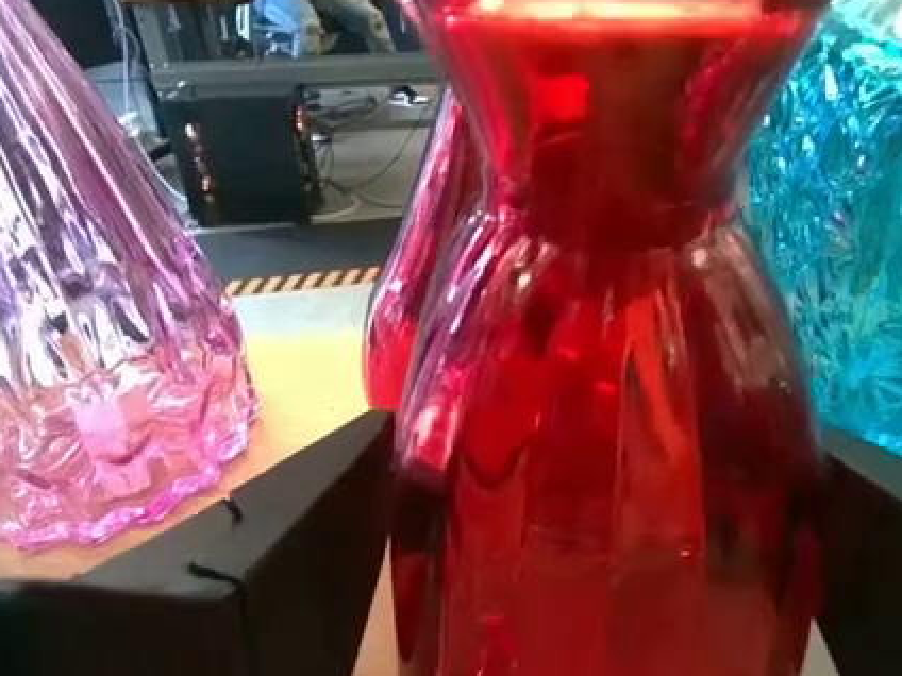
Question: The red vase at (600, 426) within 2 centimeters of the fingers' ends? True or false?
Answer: False.

